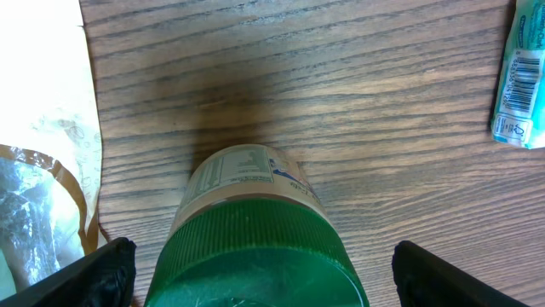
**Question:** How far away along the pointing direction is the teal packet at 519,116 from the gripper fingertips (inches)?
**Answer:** About 2.5 in.

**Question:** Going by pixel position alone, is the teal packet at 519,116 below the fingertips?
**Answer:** Nope.

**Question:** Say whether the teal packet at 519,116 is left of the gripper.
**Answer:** Nope.

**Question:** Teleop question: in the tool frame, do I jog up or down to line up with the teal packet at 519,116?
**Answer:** Up.

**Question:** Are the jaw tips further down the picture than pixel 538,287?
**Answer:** Nope.

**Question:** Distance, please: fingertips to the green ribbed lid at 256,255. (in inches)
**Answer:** About 1.1 in.

